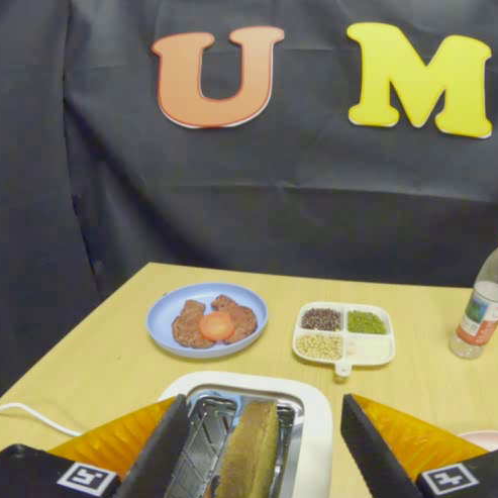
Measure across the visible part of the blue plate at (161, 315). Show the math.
Actual span ≈ 20.3 cm
Edge pixels: (144, 320), (266, 320)
Span in pixels = 266 - 144 = 122 px
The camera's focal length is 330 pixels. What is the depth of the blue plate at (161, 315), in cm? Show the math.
Distance from the camera = focal length · actual span / span in pixels = 330 · 20.3 / 122 = 54.9 cm
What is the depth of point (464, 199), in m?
0.69
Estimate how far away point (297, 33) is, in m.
0.57
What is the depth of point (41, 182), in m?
0.63
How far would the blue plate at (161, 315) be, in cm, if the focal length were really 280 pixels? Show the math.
Distance from the camera = focal length · actual span / span in pixels = 280 · 20.3 / 122 = 46.6 cm
